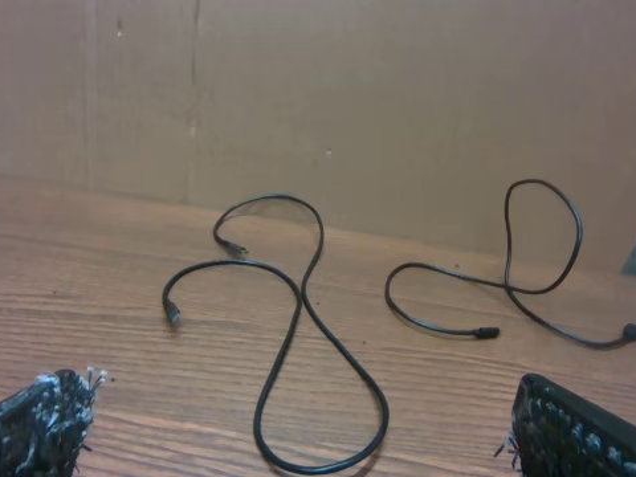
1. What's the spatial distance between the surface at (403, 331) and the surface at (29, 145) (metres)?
Looks like 0.575 metres.
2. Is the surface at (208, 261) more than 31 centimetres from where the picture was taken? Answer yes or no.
yes
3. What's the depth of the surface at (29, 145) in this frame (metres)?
Around 0.602 metres.
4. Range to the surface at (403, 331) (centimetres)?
43.4 centimetres from the camera.
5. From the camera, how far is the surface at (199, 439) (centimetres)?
Maybe 28.7 centimetres.
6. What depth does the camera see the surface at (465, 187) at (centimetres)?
61.1 centimetres or so.
